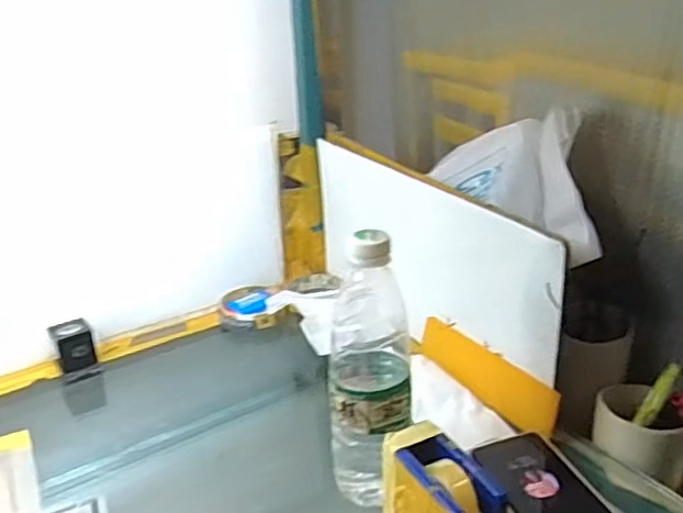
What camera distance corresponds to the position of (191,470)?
2.807 feet

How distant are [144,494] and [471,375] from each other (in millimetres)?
425

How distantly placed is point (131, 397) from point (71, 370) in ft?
0.54

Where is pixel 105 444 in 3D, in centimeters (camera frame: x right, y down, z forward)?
(-30.4, 24.3, 87.5)

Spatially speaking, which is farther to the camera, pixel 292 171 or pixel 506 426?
pixel 292 171

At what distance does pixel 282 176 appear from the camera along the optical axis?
0.91 metres

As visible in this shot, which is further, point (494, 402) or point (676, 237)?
point (494, 402)

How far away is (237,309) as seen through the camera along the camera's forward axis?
85.9 cm

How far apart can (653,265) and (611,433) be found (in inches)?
6.57

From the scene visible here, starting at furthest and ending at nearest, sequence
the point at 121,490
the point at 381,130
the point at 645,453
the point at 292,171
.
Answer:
the point at 381,130, the point at 292,171, the point at 121,490, the point at 645,453

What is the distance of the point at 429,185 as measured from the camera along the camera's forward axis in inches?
27.74

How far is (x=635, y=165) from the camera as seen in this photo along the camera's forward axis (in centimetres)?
61.9

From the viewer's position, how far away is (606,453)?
0.60m

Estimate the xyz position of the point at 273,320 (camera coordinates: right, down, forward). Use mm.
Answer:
(-86, 82, 848)

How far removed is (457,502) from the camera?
431 millimetres

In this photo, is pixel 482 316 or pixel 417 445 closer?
pixel 417 445

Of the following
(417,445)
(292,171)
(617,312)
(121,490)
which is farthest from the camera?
(292,171)

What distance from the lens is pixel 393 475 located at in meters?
0.49

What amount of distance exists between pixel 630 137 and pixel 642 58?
0.245 feet

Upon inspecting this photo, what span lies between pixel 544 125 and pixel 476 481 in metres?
0.38

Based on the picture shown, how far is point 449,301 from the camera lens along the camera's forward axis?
716 mm

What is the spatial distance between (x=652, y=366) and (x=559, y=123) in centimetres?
26.1

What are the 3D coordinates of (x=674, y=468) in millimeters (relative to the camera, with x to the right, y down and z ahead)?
(307, 195, 585)
